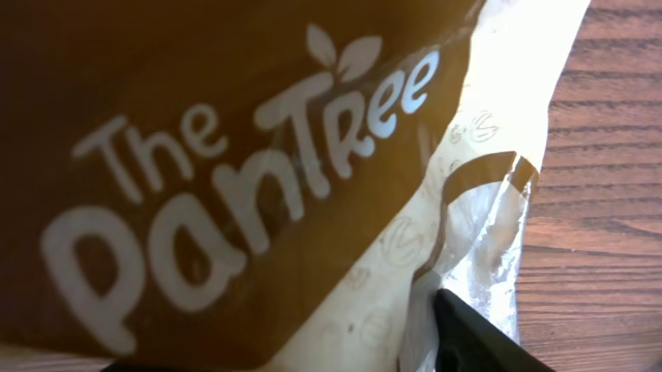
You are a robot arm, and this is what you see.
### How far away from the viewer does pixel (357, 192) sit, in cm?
8.7 cm.

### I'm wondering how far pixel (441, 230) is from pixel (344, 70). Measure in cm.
5.1 cm.

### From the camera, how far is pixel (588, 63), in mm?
82 mm.

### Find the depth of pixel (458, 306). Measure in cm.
7.9 cm.

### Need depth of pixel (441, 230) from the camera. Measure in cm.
9.3 cm.

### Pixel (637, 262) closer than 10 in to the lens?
Yep.

